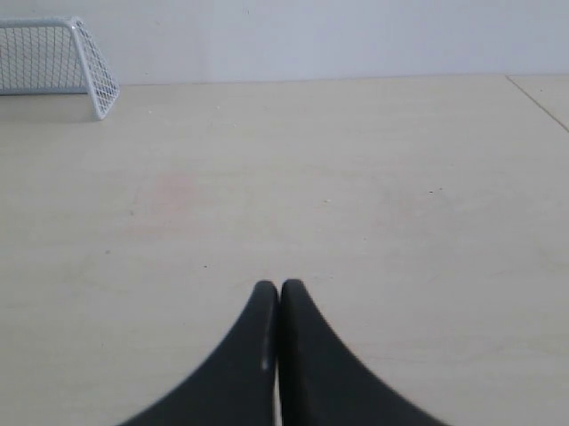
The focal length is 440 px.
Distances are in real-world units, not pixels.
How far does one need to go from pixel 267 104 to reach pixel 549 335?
1.414 ft

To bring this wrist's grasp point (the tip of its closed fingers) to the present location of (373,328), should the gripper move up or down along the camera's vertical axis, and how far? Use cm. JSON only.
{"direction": "down", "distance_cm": 5.9}

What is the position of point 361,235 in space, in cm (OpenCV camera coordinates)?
(6.7, 3.5, 37.7)

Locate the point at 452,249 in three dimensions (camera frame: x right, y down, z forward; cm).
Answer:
(13.9, 4.5, 36.3)

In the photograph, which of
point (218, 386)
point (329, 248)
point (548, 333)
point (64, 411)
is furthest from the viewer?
point (329, 248)

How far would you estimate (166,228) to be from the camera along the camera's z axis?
391mm

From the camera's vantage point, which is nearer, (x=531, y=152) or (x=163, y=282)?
(x=163, y=282)

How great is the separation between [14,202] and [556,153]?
55.7cm

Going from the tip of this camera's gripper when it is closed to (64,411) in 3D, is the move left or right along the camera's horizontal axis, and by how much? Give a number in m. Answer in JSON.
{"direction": "left", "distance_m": 0.127}

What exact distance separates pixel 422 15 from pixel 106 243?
1.681ft

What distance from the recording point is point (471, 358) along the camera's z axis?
281mm

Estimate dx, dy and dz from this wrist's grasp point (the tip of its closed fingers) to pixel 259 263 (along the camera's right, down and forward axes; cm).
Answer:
(-1.9, 2.3, 23.3)

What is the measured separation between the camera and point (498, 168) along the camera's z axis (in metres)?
0.456

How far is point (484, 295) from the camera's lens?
32.3cm

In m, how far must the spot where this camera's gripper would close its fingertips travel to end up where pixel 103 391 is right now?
0.203

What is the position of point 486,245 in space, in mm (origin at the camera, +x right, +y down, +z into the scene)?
(168, 41, 365)

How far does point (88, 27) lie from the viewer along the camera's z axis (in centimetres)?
60.1

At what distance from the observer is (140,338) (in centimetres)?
29.7

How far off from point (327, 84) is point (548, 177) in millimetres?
327

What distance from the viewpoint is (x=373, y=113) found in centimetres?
57.4

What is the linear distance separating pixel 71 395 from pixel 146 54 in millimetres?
510

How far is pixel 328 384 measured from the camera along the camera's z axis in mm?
71

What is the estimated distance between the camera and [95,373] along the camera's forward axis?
0.277 m

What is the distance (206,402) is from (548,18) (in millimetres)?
732

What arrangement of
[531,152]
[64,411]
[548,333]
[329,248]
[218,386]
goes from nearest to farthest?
[218,386] < [64,411] < [548,333] < [329,248] < [531,152]

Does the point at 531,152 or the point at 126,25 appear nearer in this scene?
the point at 531,152

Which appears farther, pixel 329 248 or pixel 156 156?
pixel 156 156
